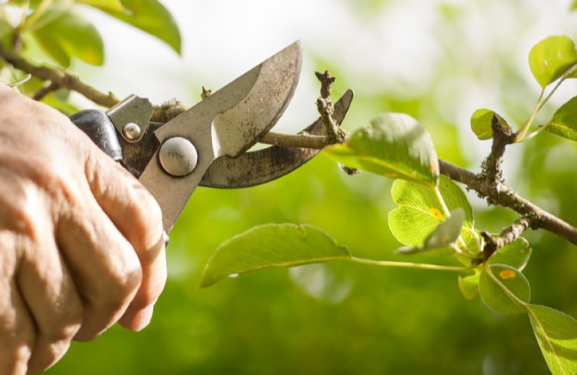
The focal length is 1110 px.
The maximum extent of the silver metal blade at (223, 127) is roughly 9.0 cm.
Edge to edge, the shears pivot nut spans 1.8 cm.
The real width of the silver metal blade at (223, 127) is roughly 2.8 cm.
